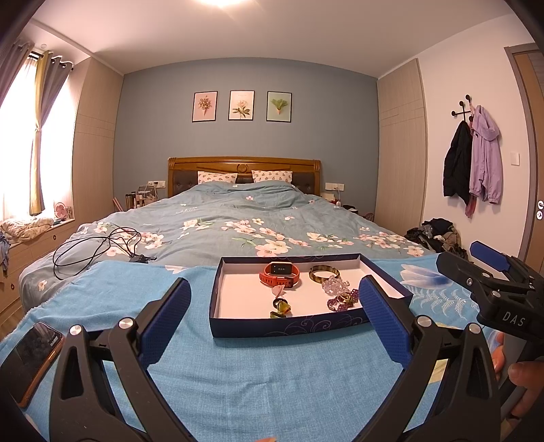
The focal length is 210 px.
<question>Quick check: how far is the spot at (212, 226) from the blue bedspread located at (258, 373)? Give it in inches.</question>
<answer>27.1 in</answer>
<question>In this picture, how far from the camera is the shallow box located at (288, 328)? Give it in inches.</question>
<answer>9.0 in</answer>
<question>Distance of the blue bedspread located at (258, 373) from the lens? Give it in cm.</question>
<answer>17.1 cm</answer>
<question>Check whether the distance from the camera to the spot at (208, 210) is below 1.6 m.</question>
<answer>yes</answer>
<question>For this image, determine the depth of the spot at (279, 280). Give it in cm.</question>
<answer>34.3 cm</answer>
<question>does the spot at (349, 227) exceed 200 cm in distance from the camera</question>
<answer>no</answer>
